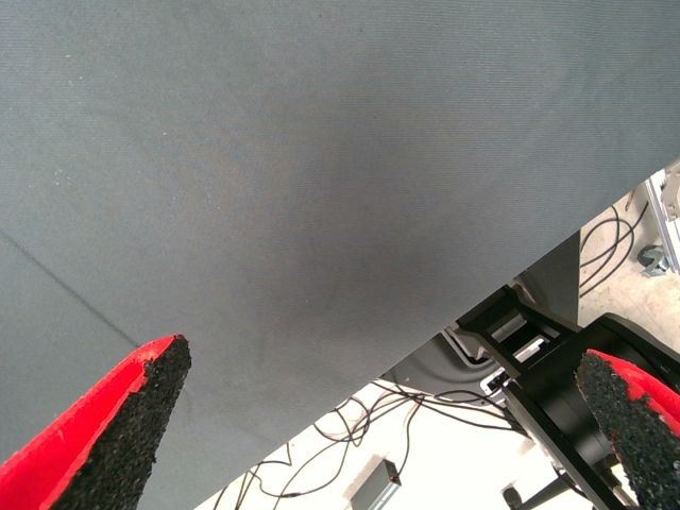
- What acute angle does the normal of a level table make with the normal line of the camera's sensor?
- approximately 19 deg
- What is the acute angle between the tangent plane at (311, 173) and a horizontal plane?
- approximately 0 deg
